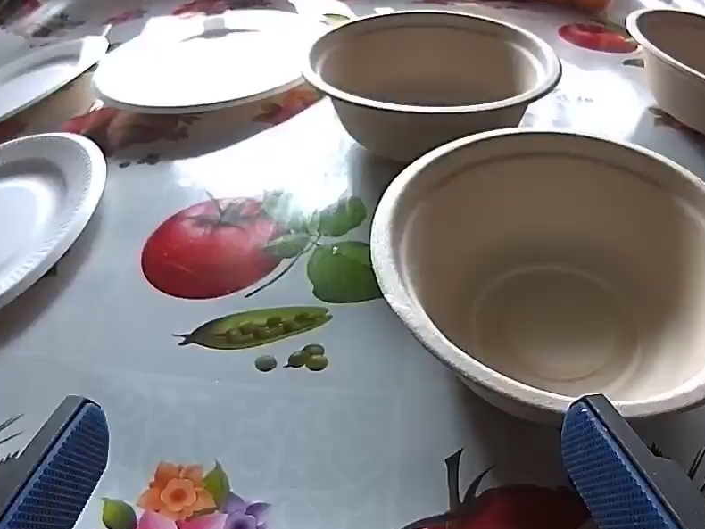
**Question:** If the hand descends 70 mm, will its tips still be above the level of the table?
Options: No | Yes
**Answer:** No

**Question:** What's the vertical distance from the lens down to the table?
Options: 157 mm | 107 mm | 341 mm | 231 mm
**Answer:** 157 mm

